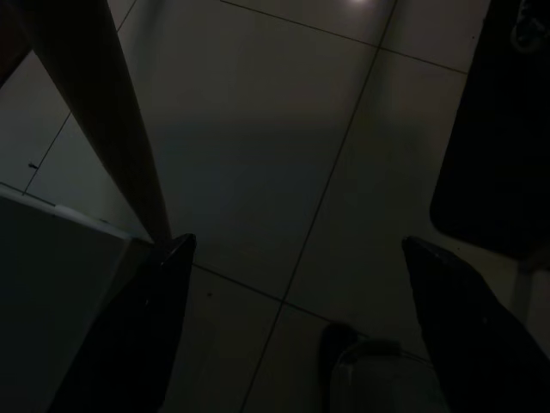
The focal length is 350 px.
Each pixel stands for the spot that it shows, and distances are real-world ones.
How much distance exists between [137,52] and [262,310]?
0.67 metres

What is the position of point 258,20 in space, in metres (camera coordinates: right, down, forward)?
(-0.041, -0.450, 0.822)

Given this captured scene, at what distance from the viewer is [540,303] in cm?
62.2

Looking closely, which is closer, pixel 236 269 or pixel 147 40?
pixel 236 269

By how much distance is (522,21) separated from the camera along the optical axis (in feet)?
2.30

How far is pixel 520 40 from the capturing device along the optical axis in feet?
2.39

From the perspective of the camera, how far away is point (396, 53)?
781mm

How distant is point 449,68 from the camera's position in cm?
76.3

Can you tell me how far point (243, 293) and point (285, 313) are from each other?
8.9 cm

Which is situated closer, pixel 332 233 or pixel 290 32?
pixel 332 233

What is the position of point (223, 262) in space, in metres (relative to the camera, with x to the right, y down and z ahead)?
(-0.102, 0.111, 0.683)

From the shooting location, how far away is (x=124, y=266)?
2.023 ft

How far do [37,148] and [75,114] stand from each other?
2.095 ft

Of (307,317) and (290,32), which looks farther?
(290,32)

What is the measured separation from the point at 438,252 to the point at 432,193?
660 mm

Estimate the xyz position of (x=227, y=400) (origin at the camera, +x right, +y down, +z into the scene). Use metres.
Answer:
(-0.087, 0.353, 0.621)

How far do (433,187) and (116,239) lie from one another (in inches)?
24.09

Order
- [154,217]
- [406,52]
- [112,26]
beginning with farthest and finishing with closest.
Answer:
[406,52] > [154,217] > [112,26]

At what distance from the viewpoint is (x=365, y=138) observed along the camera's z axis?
73.5cm

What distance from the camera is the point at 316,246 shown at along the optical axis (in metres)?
0.68

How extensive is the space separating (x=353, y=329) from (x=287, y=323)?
124 millimetres

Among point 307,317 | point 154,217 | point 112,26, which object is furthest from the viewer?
point 307,317

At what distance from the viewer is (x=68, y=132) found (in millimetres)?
778
